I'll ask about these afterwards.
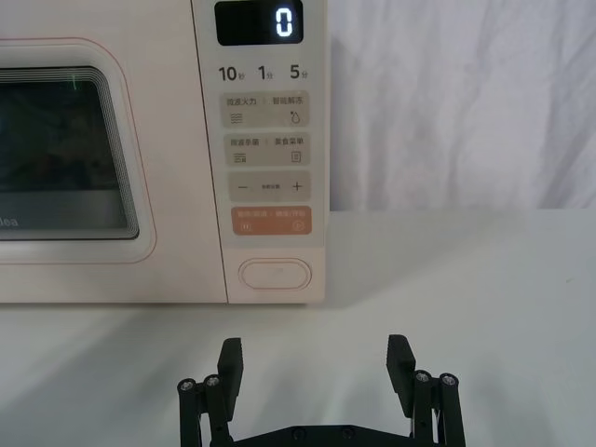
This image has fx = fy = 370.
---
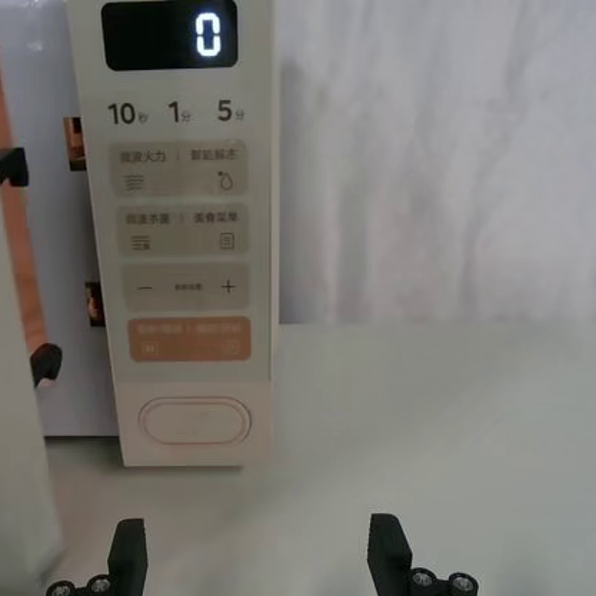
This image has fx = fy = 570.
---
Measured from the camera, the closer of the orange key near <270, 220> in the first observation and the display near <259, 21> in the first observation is the display.
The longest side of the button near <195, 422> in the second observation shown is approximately 2 inches.
